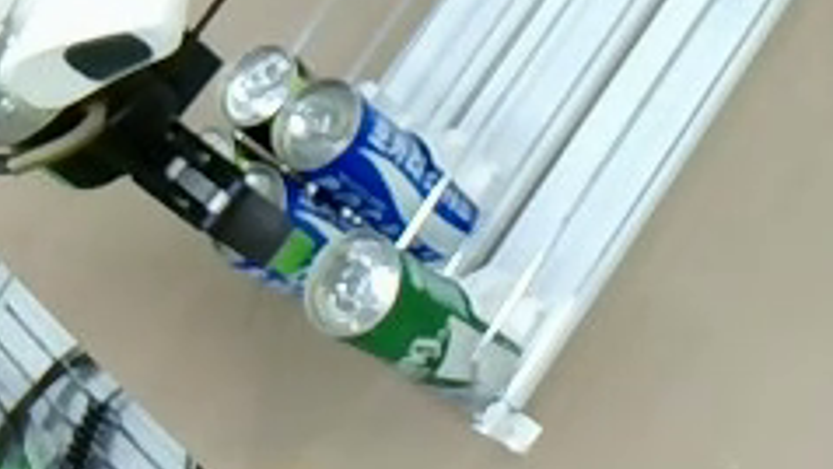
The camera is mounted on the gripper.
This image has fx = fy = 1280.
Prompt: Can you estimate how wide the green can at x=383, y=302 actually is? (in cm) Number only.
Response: 4.8

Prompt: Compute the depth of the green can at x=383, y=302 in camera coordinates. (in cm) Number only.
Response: 56.9

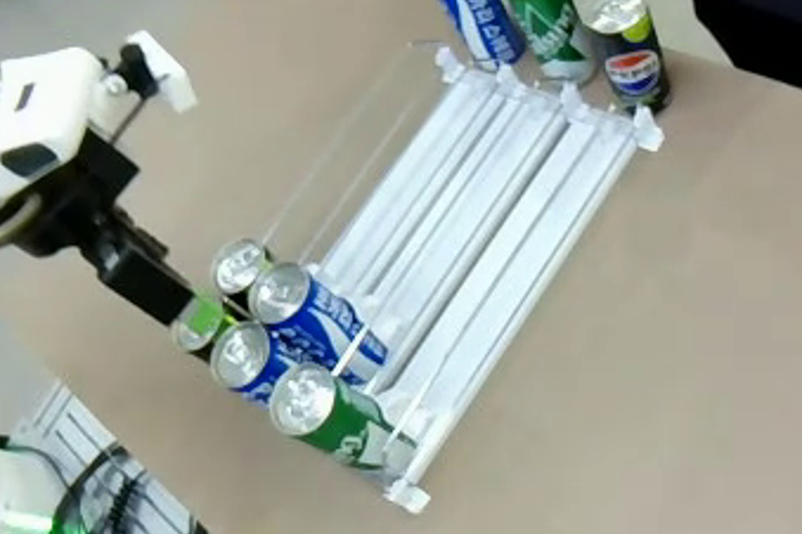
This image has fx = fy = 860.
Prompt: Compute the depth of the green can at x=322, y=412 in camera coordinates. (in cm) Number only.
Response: 56.9

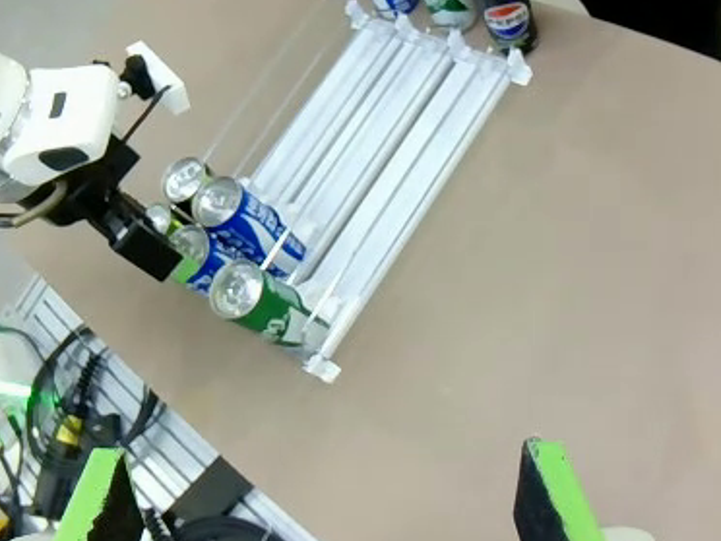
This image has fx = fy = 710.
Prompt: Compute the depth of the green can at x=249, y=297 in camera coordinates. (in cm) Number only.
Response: 57.0

